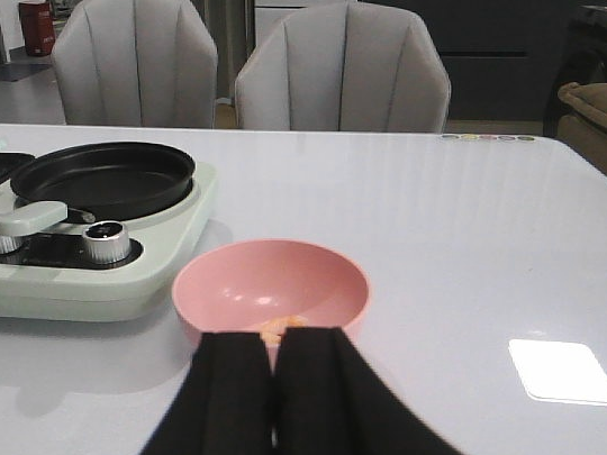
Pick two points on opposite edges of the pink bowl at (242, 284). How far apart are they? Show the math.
Real size ~ 13.0 cm
Edges: (172, 293), (369, 286)
Size in the image = sqrt((369 - 172)**2 + (293 - 286)**2) = 197 px
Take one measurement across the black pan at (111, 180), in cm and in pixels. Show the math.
Real size ~ 15.7 cm
Edges: (11, 186), (191, 177)
Size in the image = sqrt((191 - 11)**2 + (186 - 177)**2) = 180 px
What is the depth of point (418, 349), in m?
0.401
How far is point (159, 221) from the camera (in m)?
0.462
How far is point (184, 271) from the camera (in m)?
0.383
